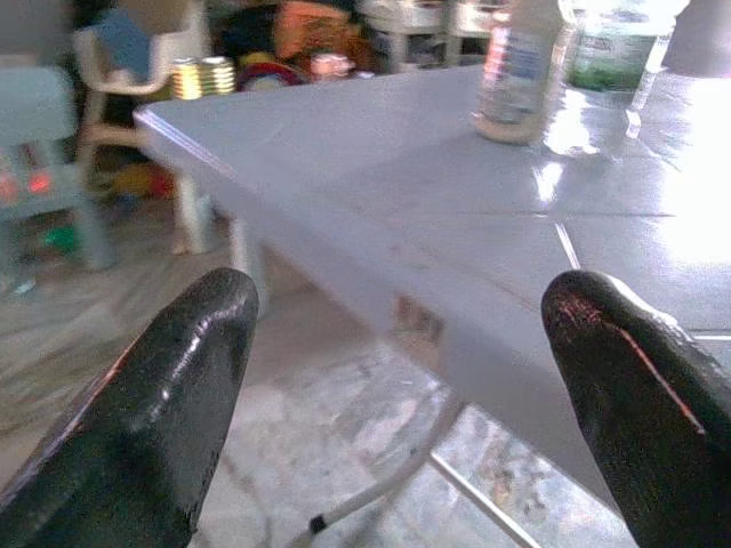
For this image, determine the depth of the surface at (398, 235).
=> 24.1 cm.
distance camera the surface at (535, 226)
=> 25.4 cm.
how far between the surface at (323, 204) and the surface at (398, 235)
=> 5.3 cm.
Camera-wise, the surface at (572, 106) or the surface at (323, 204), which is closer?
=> The surface at (323, 204).
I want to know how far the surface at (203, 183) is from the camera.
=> 34.5 cm.
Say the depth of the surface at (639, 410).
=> 7.0 cm.
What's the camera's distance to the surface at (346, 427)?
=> 101.2 cm.
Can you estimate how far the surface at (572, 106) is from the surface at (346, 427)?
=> 84.8 cm.
